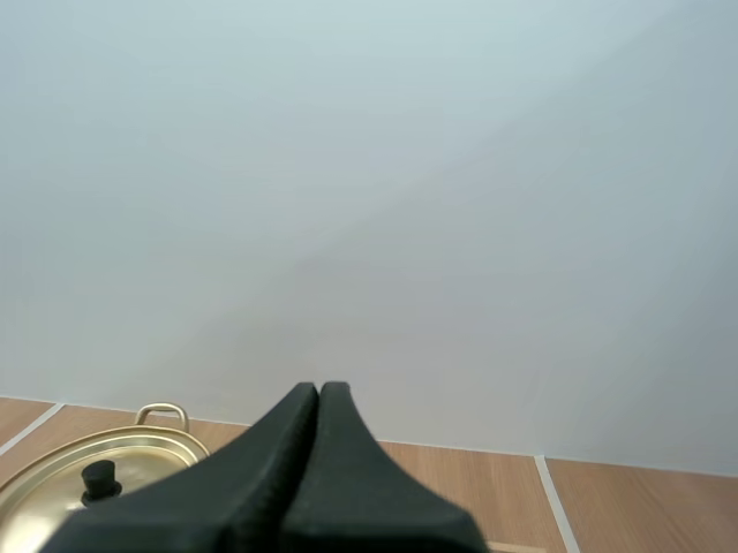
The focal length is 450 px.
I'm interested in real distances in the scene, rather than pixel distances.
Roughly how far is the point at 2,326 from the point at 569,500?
70.6cm

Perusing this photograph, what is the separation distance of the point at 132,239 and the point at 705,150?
1.938ft

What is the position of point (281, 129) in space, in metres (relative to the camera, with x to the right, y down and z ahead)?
(-0.090, -0.151, 0.444)

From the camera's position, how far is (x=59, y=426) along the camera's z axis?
54.3 cm

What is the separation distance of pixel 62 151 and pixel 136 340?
0.748ft

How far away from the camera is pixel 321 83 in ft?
1.40

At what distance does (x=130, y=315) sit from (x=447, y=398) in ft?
1.28

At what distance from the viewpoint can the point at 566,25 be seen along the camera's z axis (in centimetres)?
38.9

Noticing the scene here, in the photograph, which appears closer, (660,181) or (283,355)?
(660,181)

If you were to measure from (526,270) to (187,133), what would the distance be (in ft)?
1.24

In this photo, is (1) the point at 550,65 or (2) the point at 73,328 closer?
(1) the point at 550,65

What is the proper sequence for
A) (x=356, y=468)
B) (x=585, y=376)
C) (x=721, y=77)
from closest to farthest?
(x=356, y=468)
(x=721, y=77)
(x=585, y=376)

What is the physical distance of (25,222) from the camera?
0.51 metres

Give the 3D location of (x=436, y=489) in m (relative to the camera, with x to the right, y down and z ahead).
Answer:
(0.069, 0.224, 0.478)

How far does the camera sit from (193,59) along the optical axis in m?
0.43

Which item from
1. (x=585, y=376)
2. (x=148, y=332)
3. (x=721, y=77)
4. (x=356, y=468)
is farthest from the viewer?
(x=148, y=332)

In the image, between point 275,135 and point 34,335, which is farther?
point 34,335

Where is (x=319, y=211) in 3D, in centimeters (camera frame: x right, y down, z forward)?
(-5.4, -7.3, 46.8)

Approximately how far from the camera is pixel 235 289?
0.51m

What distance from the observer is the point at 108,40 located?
432 millimetres

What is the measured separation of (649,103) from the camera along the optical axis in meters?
0.40

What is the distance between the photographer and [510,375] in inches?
19.90

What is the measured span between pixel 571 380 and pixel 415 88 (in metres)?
0.35
